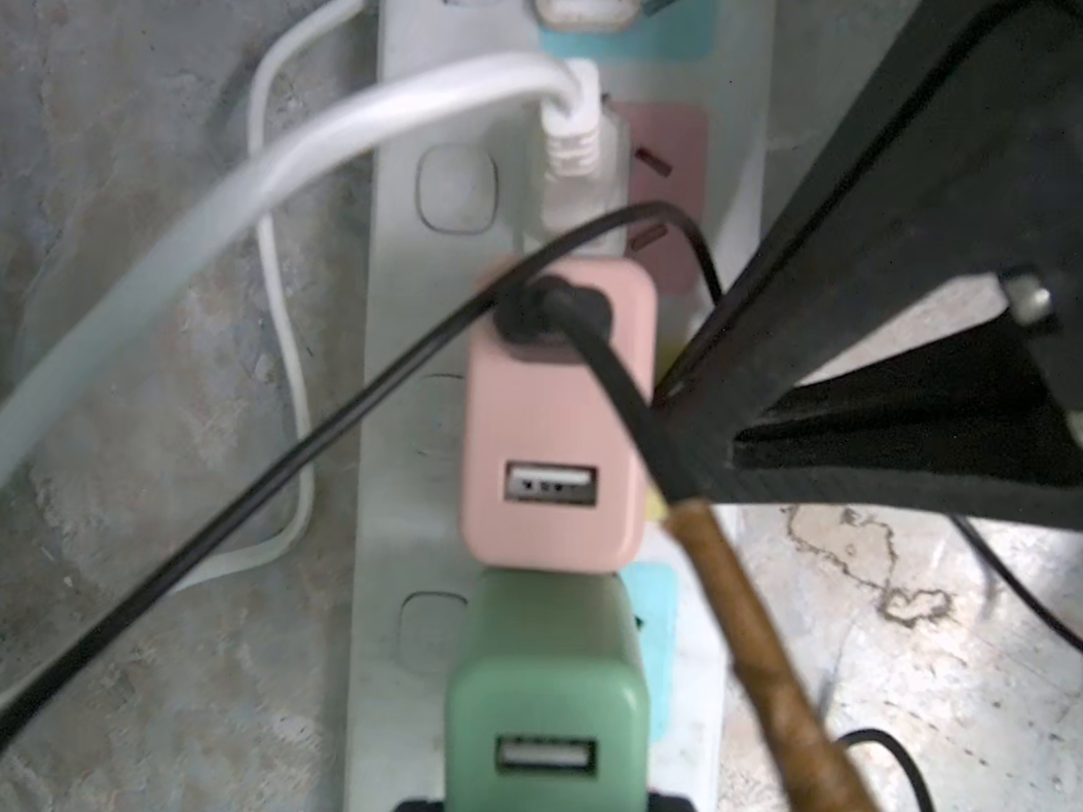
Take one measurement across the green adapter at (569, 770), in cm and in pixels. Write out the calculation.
Physical span ≈ 2.2 cm
Edge pixels: (445, 767), (646, 772)
Span in pixels = √((646 - 445)² + (772 - 767)²) = 201 px
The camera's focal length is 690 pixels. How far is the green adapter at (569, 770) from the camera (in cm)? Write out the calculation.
Distance from the camera = focal length × physical span / span in pixels = 690 × 2.2 / 201 = 7.6 cm
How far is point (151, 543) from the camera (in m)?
0.17
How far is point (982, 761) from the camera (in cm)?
16.4
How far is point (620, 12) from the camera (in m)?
0.13
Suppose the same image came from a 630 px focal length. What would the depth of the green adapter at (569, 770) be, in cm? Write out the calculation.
Distance from the camera = focal length × physical span / span in pixels = 630 × 2.2 / 201 = 6.9 cm
